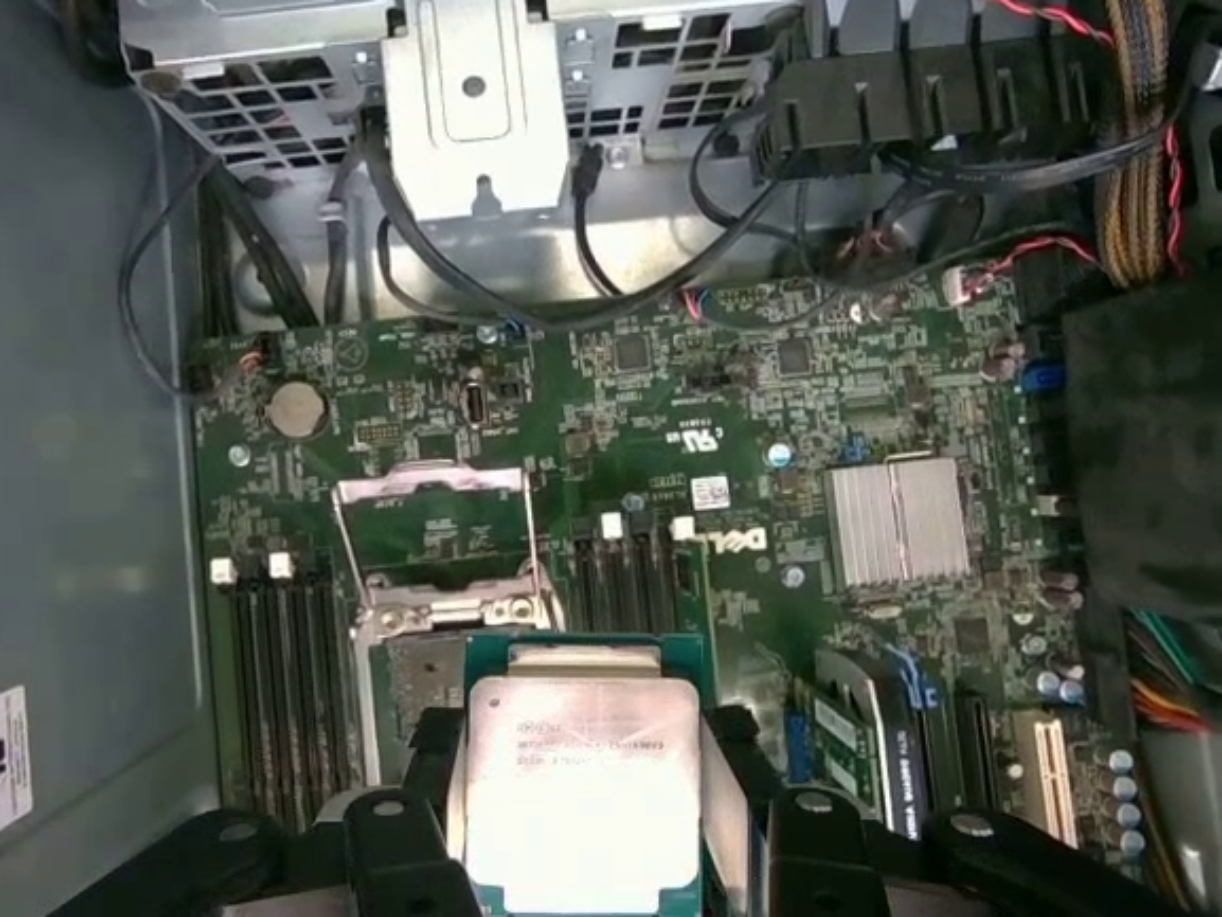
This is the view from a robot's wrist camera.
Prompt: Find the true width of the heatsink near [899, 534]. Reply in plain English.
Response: Probably around 4.6 centimetres.

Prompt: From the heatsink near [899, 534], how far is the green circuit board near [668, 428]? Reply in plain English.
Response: Best guess: 8.8 centimetres.

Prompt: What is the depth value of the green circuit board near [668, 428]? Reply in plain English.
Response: Its depth is about 30.5 centimetres.

